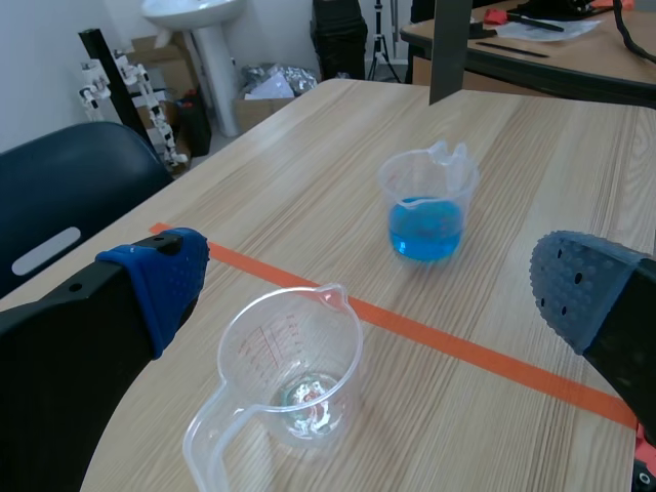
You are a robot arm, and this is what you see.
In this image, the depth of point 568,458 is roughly 26.4 centimeters.
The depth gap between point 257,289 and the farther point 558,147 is 13.7 centimeters.
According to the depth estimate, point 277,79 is 229.4 centimeters from the camera.
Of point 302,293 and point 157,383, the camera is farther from point 157,383.
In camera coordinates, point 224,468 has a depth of 28.5 centimeters.
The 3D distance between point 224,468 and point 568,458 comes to 23.4 centimeters.
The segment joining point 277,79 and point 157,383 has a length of 224.7 centimeters.
